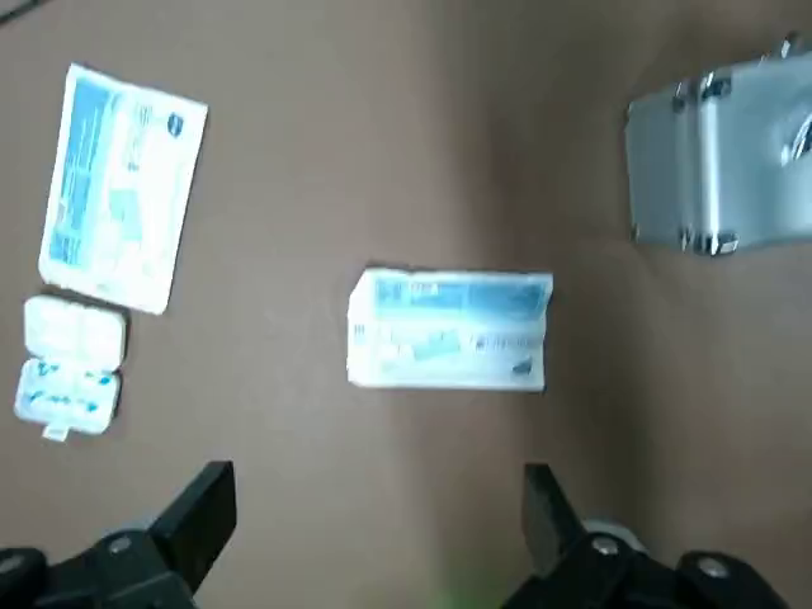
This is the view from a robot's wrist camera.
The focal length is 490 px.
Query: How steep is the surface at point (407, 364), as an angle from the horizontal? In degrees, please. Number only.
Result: 5
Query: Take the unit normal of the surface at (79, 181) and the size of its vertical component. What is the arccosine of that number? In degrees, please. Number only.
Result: 2
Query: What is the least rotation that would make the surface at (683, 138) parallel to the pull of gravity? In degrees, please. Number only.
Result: 2
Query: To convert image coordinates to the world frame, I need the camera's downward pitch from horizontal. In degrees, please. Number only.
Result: 78
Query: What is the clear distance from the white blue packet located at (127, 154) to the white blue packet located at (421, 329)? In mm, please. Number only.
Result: 207
